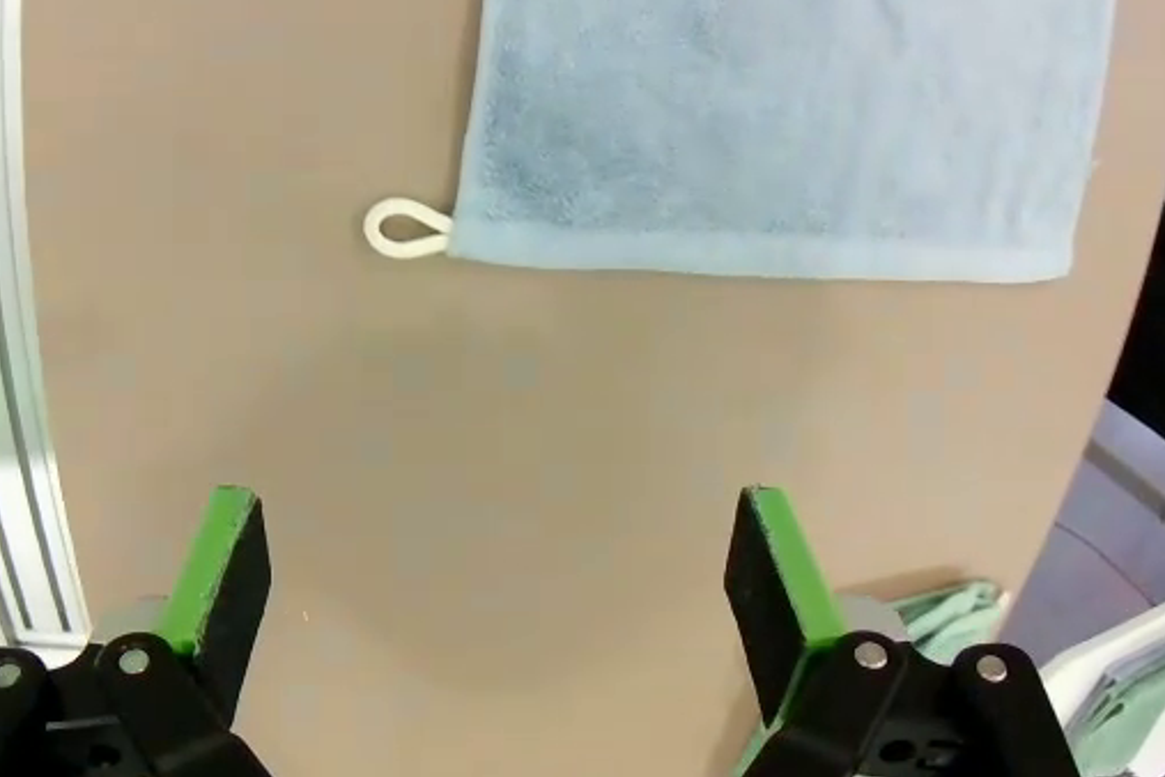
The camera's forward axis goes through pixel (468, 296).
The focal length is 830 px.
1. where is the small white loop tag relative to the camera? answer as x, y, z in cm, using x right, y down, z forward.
(-2.9, -3.3, 30.2)
